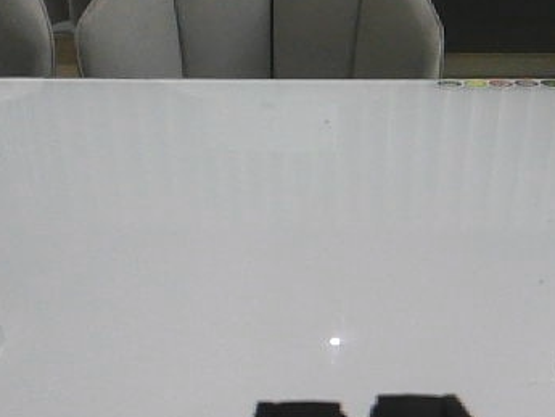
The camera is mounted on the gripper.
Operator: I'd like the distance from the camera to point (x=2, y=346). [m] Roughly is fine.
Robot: It's about 0.44 m away.
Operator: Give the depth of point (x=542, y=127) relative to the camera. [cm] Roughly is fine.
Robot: Maybe 74 cm.
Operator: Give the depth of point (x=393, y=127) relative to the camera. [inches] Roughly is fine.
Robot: Looks like 29 in.
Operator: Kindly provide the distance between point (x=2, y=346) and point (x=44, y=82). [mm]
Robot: Estimated: 485 mm.
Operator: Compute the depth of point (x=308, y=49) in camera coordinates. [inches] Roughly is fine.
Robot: 45 in from the camera.
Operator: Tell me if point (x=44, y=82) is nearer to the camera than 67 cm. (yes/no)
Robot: No.
